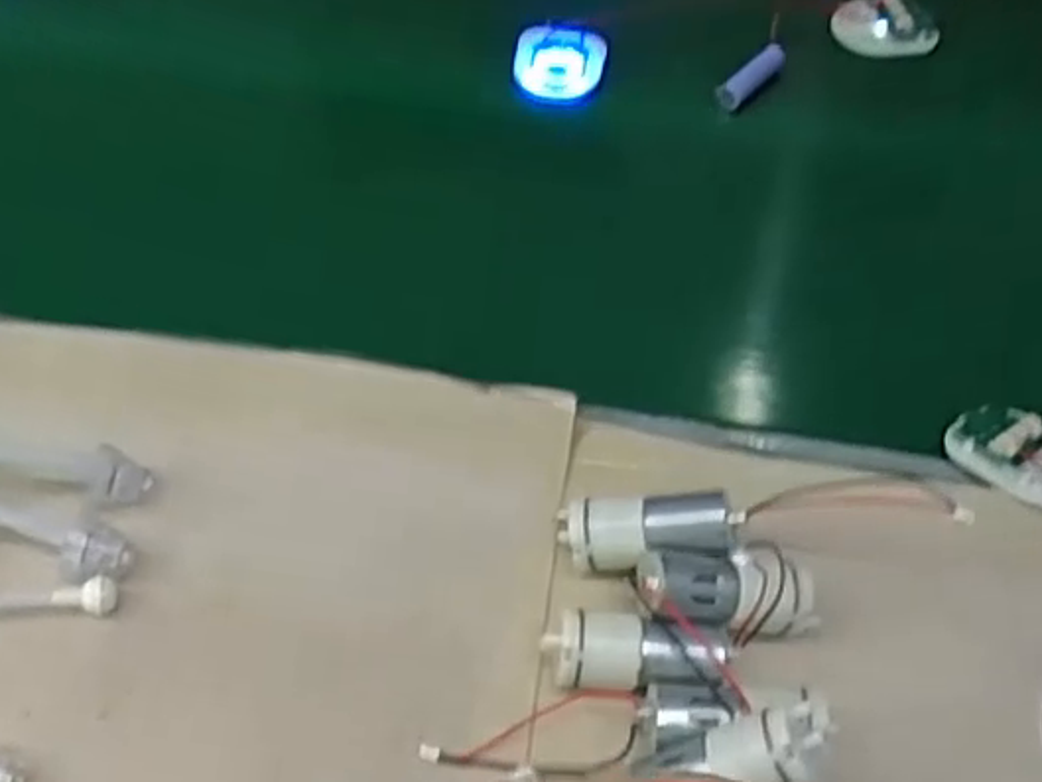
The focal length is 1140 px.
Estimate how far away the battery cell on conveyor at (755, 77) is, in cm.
62.7
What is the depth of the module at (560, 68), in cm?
62.9
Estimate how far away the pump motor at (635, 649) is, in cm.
39.3
